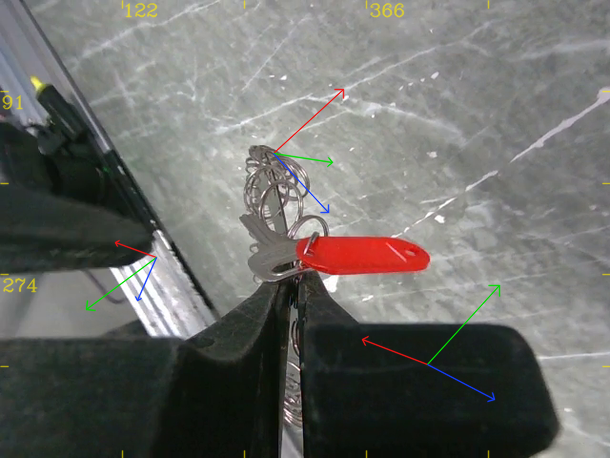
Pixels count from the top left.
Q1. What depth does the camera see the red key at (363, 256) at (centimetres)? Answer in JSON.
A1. {"estimate_cm": 12.5}

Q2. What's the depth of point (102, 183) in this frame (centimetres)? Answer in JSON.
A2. {"estimate_cm": 43.3}

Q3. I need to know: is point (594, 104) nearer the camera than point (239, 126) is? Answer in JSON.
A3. {"estimate": true}

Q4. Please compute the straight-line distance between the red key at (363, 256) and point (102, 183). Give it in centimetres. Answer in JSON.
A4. {"estimate_cm": 40.8}

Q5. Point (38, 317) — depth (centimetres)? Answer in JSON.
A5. {"estimate_cm": 51.3}

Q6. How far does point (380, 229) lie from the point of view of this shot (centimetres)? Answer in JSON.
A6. {"estimate_cm": 36.2}

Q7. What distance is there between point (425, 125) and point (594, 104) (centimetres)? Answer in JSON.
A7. {"estimate_cm": 13.3}

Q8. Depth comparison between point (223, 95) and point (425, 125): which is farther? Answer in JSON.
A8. {"estimate": "point (223, 95)"}

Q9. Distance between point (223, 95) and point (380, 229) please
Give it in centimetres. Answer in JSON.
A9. {"estimate_cm": 21.6}

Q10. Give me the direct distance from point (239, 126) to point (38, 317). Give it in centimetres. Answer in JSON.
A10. {"estimate_cm": 39.9}

